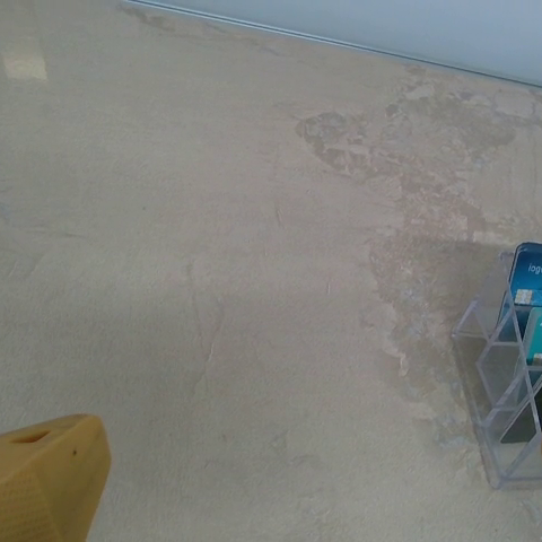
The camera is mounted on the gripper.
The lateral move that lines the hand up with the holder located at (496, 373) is 101 mm to the right.
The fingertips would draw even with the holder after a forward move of 131 mm.
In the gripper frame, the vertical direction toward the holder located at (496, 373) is down.
